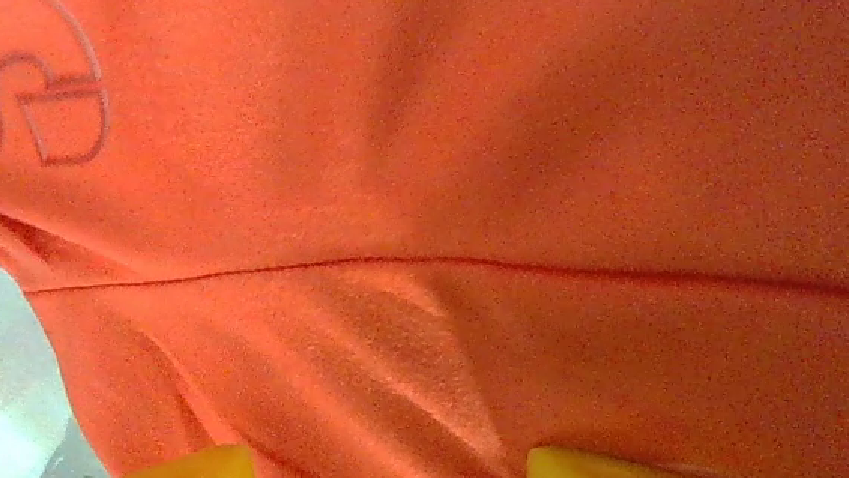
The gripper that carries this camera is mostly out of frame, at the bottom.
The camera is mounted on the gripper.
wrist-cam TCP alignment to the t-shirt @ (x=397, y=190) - 0mm right, 42mm up.
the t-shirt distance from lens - 87mm.
